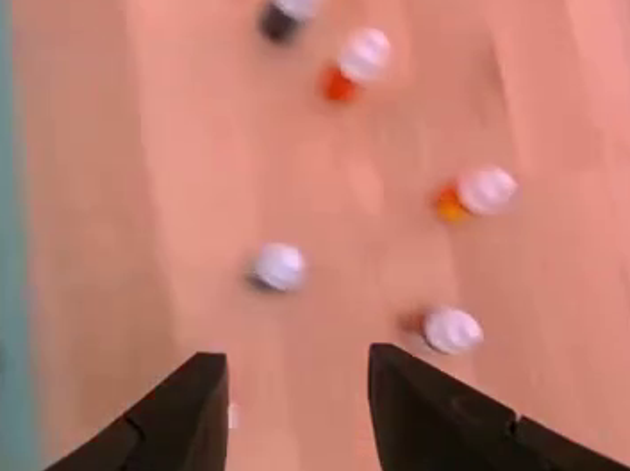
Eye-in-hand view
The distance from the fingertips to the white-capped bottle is 11.9 cm.
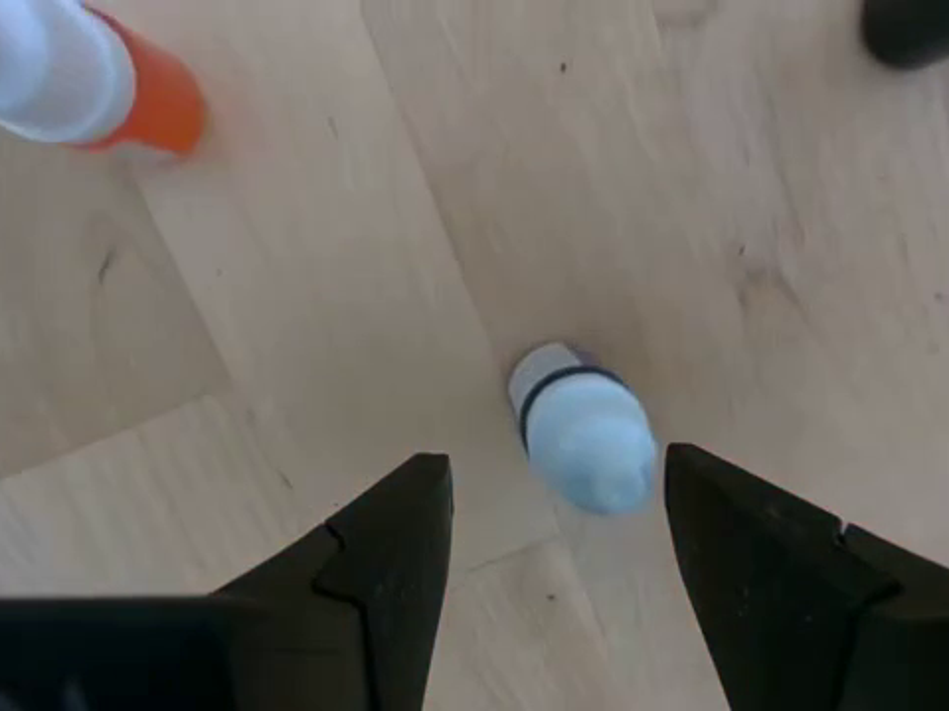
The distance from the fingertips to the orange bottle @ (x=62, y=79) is 8.7 cm.
